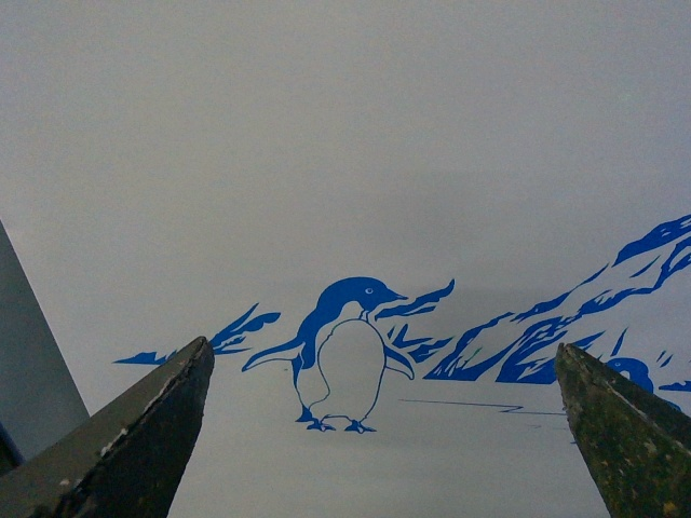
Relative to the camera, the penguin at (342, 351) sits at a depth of 10.2 in.
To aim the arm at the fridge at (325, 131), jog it 0.7 in left and 1.0 in up.
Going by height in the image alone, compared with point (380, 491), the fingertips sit higher.
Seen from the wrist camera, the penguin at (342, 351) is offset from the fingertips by 0.4 in left.
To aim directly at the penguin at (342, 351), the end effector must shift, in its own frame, down.
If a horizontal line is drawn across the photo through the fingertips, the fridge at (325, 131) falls above it.
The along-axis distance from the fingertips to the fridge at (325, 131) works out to 4.8 in.
